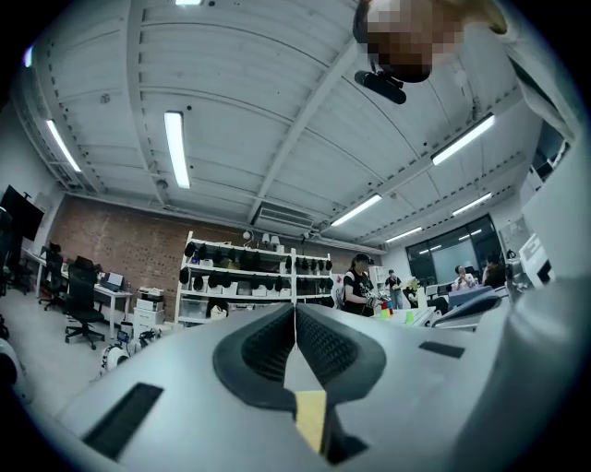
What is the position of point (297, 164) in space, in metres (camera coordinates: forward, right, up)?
(2.018, 0.053, 1.104)

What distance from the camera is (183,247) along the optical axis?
2.439m

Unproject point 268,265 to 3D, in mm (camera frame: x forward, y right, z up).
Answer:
(3081, -591, -688)

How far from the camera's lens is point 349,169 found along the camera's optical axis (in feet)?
6.784

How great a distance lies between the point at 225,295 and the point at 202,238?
144.5 centimetres

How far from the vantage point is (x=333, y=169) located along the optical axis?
2091mm

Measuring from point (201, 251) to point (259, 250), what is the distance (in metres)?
1.001

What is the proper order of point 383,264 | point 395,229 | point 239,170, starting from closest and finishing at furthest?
point 239,170, point 395,229, point 383,264

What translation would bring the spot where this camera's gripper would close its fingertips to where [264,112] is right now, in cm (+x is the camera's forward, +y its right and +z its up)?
(114.9, -34.7, 146.5)

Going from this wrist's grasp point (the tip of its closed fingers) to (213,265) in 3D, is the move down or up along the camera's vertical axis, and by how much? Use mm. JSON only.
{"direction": "down", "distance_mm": 463}

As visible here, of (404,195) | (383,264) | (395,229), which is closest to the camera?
(404,195)

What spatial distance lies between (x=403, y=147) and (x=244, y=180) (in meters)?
2.626

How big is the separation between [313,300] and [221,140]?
3214 millimetres

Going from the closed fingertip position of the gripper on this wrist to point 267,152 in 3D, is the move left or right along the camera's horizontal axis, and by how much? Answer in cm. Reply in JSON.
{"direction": "left", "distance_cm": 39.2}

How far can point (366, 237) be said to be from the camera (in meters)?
4.448

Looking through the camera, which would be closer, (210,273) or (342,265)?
(210,273)

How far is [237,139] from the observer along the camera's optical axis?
1563 mm

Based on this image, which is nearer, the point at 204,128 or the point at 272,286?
the point at 204,128

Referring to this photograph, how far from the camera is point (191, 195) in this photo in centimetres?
249.3

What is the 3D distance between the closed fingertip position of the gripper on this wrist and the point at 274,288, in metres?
2.512

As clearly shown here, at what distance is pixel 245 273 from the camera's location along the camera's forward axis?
89.48 inches

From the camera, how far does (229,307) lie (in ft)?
6.462

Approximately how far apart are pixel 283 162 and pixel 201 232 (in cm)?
226.9

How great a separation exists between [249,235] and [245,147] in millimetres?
1575

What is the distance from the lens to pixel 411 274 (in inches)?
167.74

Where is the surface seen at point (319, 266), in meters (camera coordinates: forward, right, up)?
(3.078, 0.556, -0.708)

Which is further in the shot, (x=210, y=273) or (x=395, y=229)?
(x=395, y=229)
